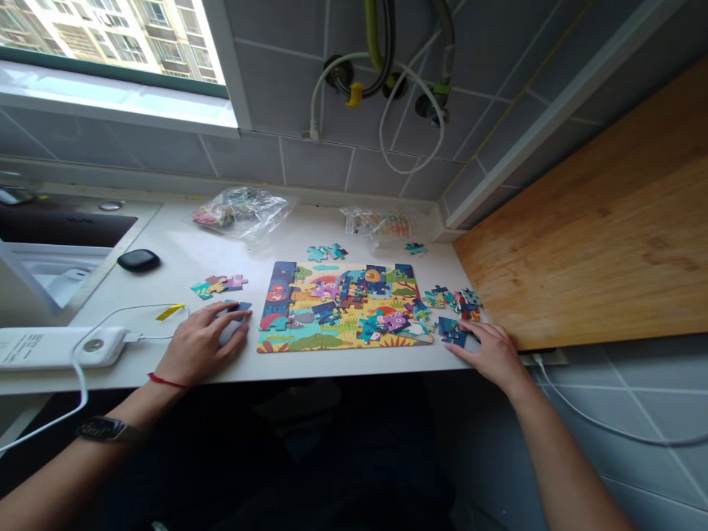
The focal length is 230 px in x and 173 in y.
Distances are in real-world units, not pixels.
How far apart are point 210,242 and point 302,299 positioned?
274mm

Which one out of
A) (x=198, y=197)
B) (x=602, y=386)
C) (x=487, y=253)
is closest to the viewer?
(x=602, y=386)

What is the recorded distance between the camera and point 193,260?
494 millimetres

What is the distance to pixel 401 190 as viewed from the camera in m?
0.608

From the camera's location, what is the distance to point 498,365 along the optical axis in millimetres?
359

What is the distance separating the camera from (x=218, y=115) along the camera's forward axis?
0.451 metres

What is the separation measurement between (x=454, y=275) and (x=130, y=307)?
0.643 m

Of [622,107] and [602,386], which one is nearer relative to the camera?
[622,107]

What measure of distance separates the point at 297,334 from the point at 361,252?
272 mm

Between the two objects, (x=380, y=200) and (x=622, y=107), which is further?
(x=380, y=200)

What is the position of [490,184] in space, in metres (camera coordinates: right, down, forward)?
(0.275, -0.217, 0.443)

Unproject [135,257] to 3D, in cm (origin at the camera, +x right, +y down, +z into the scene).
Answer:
(-40.7, -2.2, 46.0)

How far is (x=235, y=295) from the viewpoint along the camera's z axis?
1.510 ft

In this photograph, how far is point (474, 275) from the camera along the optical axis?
54.4 cm

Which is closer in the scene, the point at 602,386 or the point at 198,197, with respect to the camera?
the point at 602,386

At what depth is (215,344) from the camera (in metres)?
0.363

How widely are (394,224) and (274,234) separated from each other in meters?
0.288

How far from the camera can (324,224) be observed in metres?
0.605

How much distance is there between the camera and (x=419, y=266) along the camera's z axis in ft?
1.856

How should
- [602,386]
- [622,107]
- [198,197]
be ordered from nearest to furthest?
[622,107] → [602,386] → [198,197]

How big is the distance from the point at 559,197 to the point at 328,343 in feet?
1.716

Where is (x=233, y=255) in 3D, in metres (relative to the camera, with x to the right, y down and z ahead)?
(-0.260, -0.030, 0.523)

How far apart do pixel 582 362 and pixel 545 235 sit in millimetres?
296
